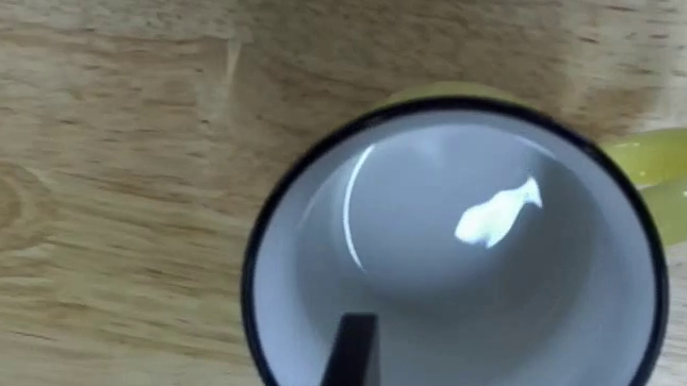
From the viewpoint of this photo, the spot at pixel (263, 336) is eighteen centimetres away.
Straight-line distance, the spot at pixel (624, 11) to the spot at pixel (284, 11): ten centimetres.
From where the picture was taken, the spot at pixel (652, 162) is about twenty centimetres away.
The spot at pixel (284, 11) lies at roughly twenty-five centimetres from the camera.
The distance of the spot at pixel (263, 336) from the spot at pixel (21, 80) is about thirteen centimetres.
The distance between the lens and the spot at pixel (624, 11) is twenty-four centimetres.
The z-distance from the camera to the spot at pixel (21, 80) is twenty-six centimetres.
